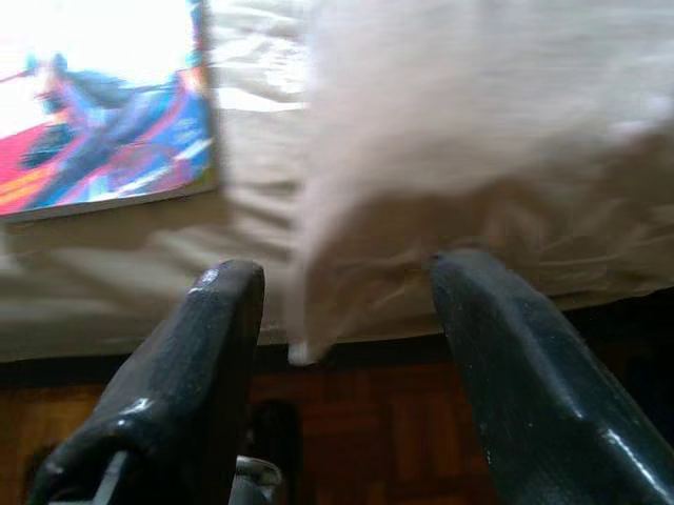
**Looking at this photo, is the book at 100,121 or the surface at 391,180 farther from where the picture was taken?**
My answer is the book at 100,121.

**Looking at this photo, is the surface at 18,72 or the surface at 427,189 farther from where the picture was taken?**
My answer is the surface at 18,72.

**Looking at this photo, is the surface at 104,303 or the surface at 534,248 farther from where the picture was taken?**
My answer is the surface at 104,303.

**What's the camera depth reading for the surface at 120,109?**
Around 27.4 cm.

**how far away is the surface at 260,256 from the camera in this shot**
About 28.2 cm.

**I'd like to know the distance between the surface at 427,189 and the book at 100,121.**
Approximately 21.9 cm.

